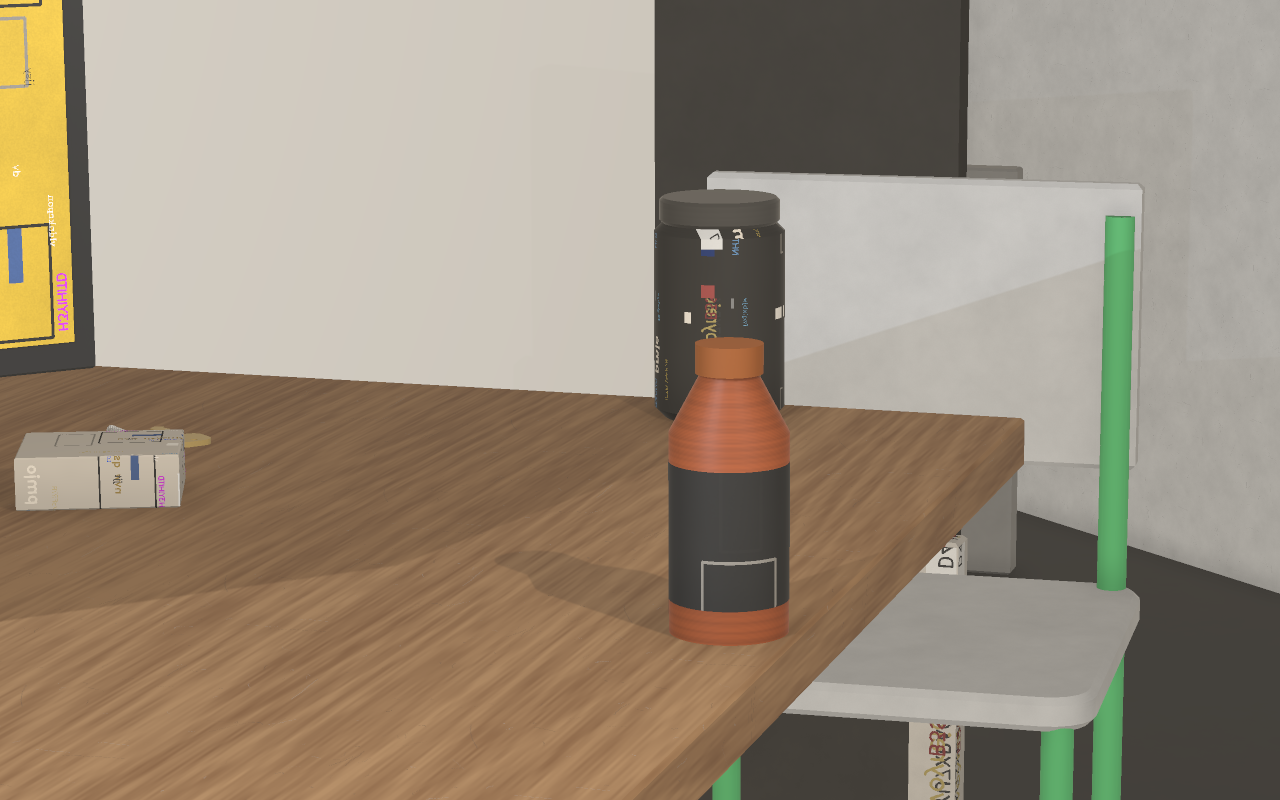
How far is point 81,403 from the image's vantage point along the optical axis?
1961 millimetres

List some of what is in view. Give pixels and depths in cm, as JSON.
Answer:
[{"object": "box", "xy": [100, 470], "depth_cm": 167.4}]

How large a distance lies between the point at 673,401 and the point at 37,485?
39.8cm

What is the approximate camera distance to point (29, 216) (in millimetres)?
1317

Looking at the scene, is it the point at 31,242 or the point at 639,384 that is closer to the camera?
the point at 31,242

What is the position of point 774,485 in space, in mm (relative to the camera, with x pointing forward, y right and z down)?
(1405, 58, 37)

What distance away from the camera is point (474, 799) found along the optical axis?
1200 mm

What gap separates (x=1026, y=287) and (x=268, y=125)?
2056 millimetres

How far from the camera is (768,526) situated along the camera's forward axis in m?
1.406

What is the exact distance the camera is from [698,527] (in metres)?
1.404

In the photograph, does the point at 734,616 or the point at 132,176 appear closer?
the point at 734,616

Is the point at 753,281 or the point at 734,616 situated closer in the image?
the point at 734,616

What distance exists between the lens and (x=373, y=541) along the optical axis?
5.267ft

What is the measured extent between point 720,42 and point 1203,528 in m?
1.786

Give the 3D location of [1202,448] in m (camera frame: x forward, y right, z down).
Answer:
(5.082, 0.879, 0.076)

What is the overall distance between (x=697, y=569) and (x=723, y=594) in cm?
1.6

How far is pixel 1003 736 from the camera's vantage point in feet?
13.867

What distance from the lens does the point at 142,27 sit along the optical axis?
477.7cm
